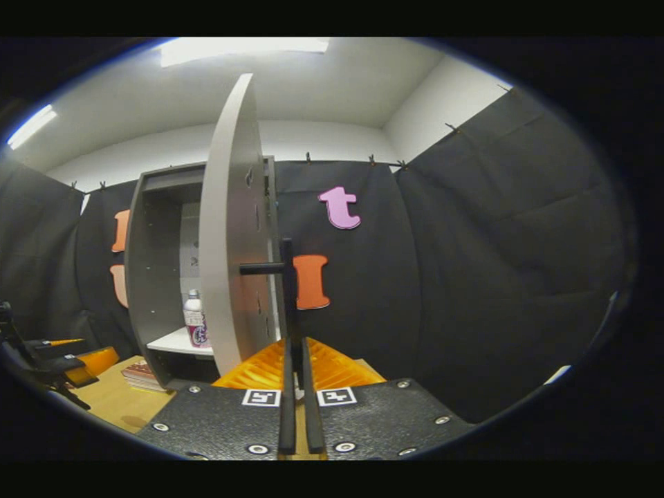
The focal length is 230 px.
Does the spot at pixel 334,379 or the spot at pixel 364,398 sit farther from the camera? The spot at pixel 334,379.
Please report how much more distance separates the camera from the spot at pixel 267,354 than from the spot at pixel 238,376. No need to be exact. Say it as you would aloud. Two centimetres.
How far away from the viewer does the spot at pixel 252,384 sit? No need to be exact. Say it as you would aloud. Six centimetres.
